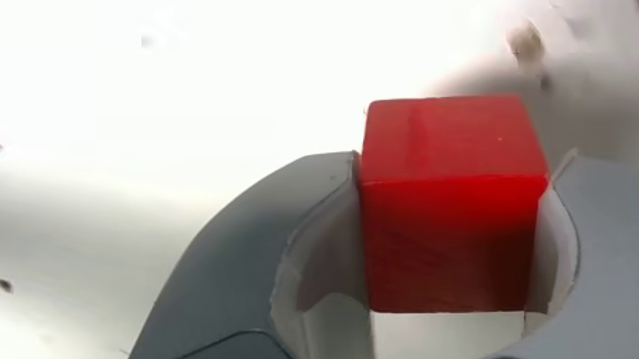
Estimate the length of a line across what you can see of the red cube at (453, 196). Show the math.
Actual size ~ 5.3 cm
Opposite edges: (451, 98), (456, 311)
Size in pixels = sqrt((456 - 451)**2 + (311 - 98)**2) = 213 px
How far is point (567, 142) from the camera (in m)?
0.205
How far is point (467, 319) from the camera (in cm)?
26.4
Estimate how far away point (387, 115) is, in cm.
13.4
